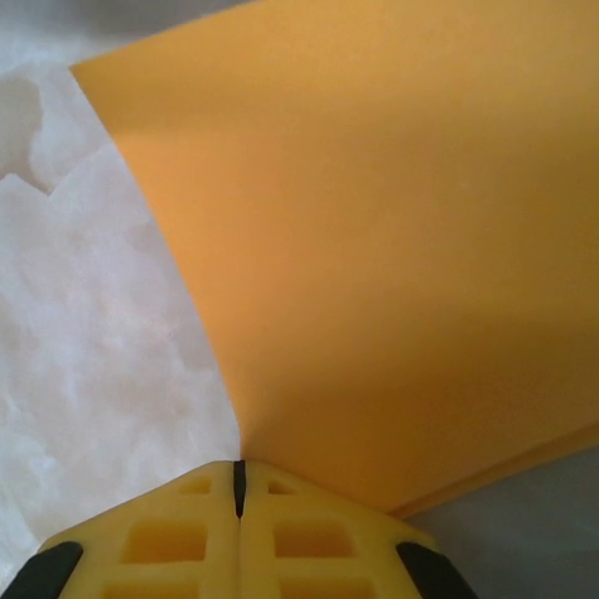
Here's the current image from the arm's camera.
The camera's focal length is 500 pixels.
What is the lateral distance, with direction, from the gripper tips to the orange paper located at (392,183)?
Should be 2.0 cm right.
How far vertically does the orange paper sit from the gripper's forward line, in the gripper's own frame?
Jog 5.8 cm up.
